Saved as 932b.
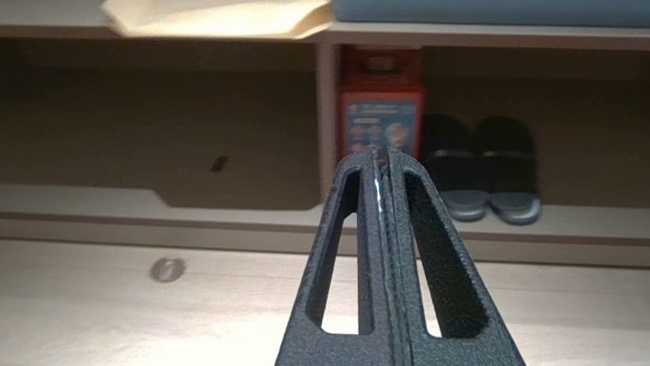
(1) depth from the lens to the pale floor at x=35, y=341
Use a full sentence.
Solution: Seen from the camera, the pale floor at x=35, y=341 lies at a depth of 0.874 m.
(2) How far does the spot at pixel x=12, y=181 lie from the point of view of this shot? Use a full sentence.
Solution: In this image, the depth of the spot at pixel x=12, y=181 is roughly 1.056 m.
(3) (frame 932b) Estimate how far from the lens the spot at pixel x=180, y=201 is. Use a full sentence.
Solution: Looking through the camera, the spot at pixel x=180, y=201 is about 1.004 m away.
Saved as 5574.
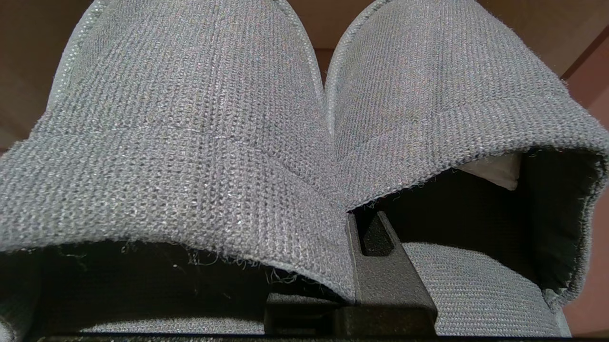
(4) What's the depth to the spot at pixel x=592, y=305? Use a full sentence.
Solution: The estimated depth of the spot at pixel x=592, y=305 from the camera is 0.567 m.
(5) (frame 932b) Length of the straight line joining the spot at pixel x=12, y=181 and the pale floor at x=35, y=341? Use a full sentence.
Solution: The distance from the spot at pixel x=12, y=181 to the pale floor at x=35, y=341 is 0.337 m.
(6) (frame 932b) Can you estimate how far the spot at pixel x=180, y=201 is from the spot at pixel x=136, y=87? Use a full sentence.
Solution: The actual distance between the spot at pixel x=136, y=87 and the spot at pixel x=180, y=201 is close to 0.407 m.
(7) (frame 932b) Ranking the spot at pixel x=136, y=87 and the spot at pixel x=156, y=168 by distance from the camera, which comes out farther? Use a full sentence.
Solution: Between the spot at pixel x=136, y=87 and the spot at pixel x=156, y=168, the greater distance from the camera belongs to the spot at pixel x=136, y=87.
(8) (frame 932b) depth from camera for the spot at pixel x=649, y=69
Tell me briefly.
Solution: The depth of the spot at pixel x=649, y=69 is 1.238 m.
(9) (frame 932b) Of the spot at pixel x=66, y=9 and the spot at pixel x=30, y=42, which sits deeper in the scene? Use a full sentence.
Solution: Of the two, the spot at pixel x=66, y=9 and the spot at pixel x=30, y=42, the farther is the spot at pixel x=30, y=42.
